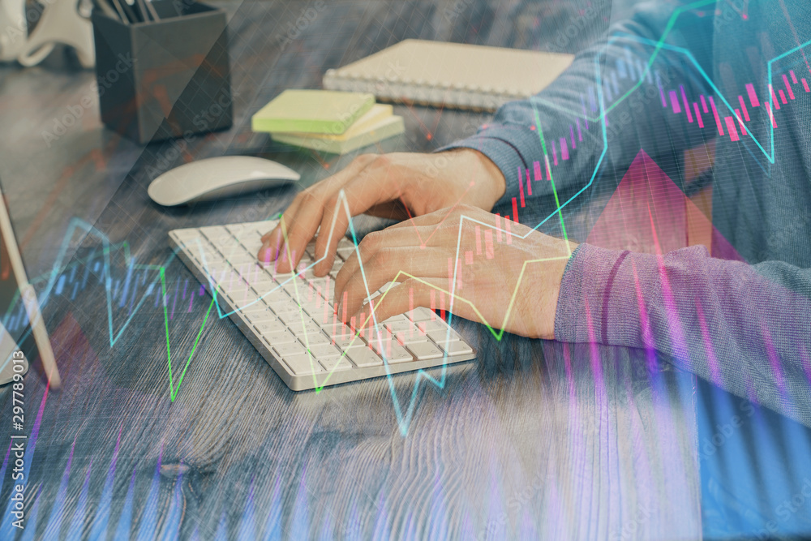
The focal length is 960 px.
I need to know: is the white wireless mouse nearer the camera than the white keyboard is?
Answer:
nope
Give me the range from the camera to the spiral notebook. I need it in m. No need to be exact.
Answer:
That's 0.87 m.
Hey, which is nearer the camera, point column 319, row 49 or point column 59, row 173?
Answer:
Point column 59, row 173 is the nearer one.
